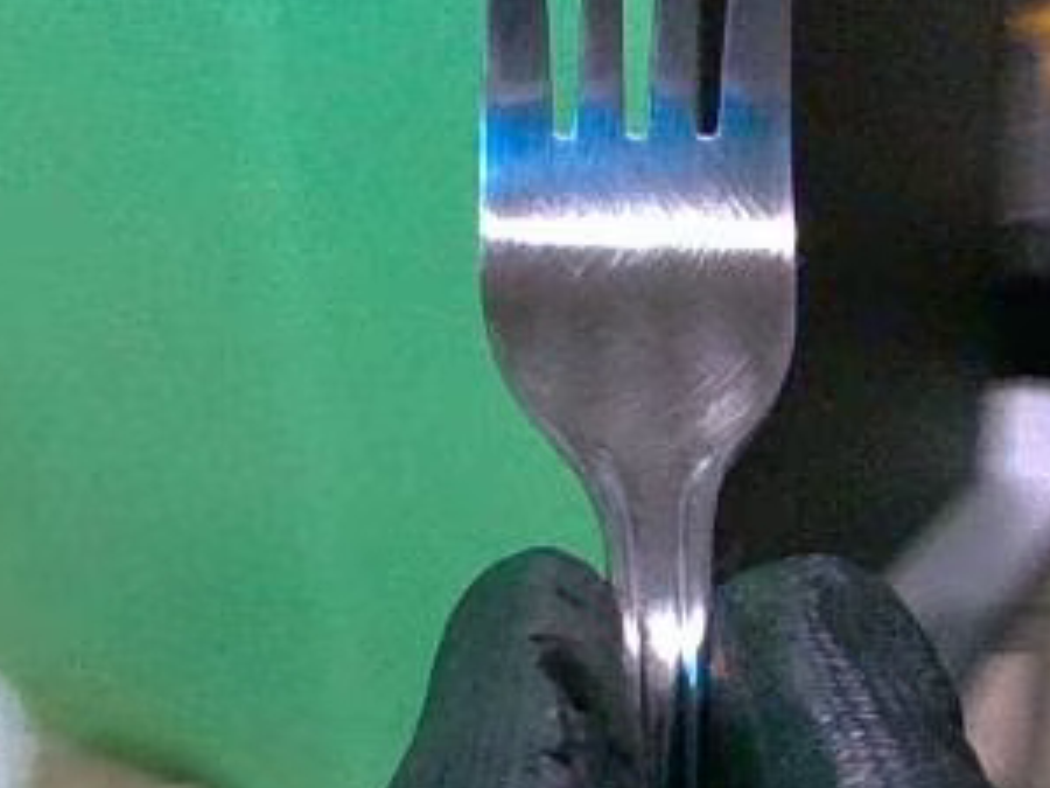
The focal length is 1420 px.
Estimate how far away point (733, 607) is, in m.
0.093
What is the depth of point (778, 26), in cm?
11.3
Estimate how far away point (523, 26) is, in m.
0.113
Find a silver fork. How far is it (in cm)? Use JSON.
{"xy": [638, 257], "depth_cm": 11.0}
